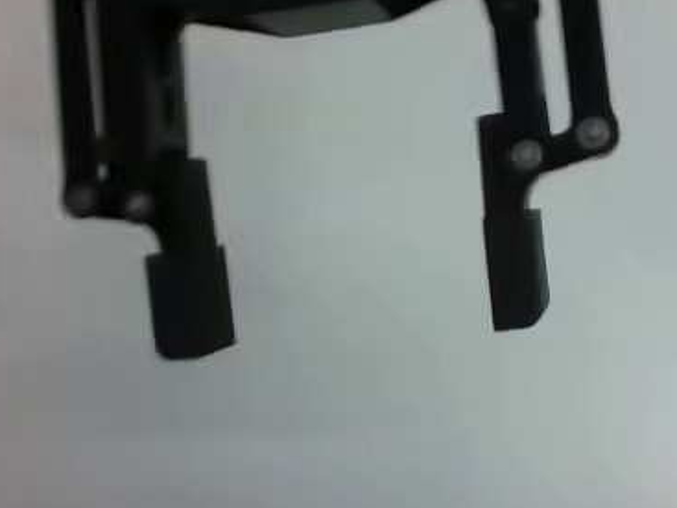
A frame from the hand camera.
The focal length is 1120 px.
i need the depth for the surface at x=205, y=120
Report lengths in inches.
Approx. 14.8in.
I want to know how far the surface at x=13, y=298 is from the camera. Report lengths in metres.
Approx. 0.325m.
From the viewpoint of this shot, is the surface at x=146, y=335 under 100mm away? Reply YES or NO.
NO.
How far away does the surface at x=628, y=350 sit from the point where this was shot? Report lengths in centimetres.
Approx. 32.2cm.
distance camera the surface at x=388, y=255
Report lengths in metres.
Approx. 0.341m.
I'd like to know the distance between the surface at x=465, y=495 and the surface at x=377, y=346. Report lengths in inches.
Approx. 2.0in.
